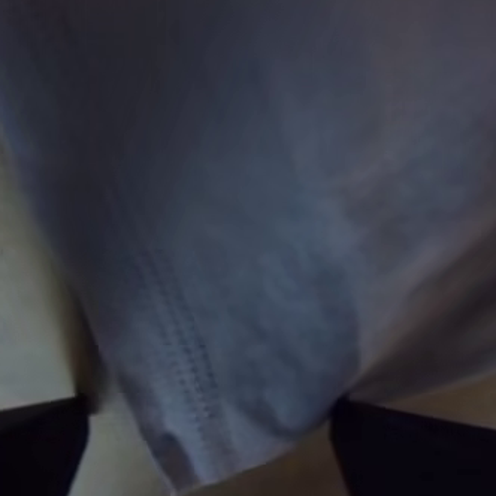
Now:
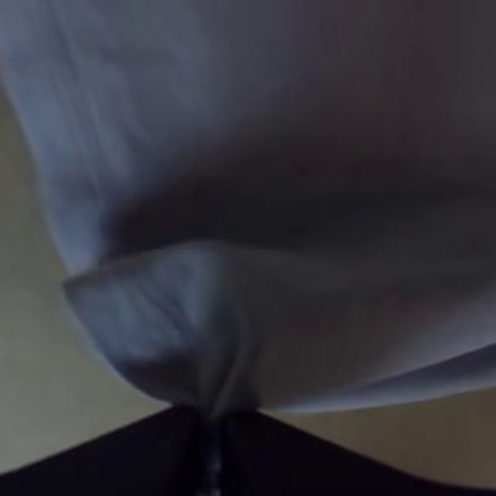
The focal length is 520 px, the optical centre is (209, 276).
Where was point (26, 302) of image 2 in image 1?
out of view
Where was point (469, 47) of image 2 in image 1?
out of view
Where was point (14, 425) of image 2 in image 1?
out of view
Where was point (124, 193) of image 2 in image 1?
out of view
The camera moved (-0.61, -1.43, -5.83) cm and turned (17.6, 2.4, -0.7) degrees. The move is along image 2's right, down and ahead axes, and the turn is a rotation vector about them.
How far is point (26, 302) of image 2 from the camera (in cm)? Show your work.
In image 1: out of view, so can't triangulate
Depth by eye ≈ 13.6 cm
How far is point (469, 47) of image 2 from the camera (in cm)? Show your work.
In image 1: out of view, so can't triangulate
Depth by eye ≈ 11.9 cm
